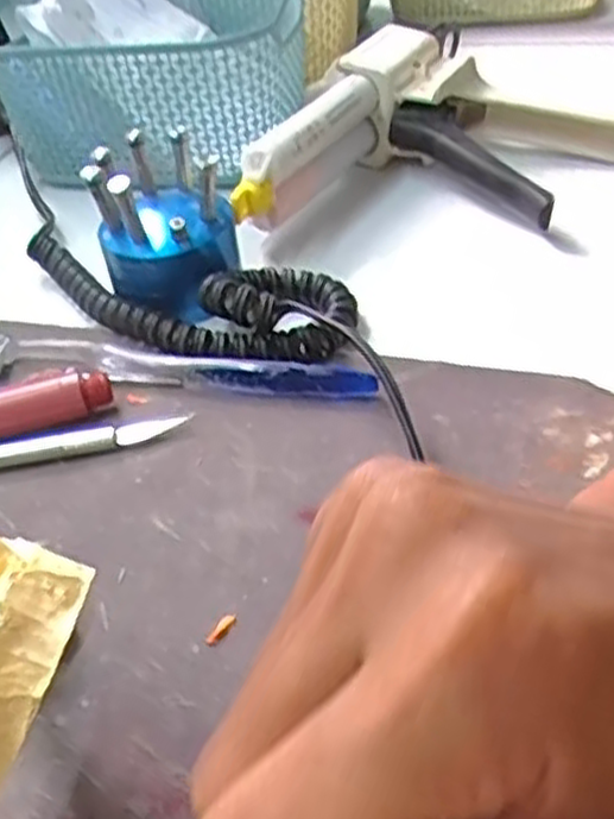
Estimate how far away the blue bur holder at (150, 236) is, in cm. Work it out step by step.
Opposite edges: (137, 128), (193, 322)
True size ≈ 8.8 cm
Apparent size = √((193 - 137)² + (322 - 128)²) = 202 px
Focal length ≈ 910 px
Distance = focal length × true size / apparent size = 910 × 8.8 / 202 = 39.6 cm
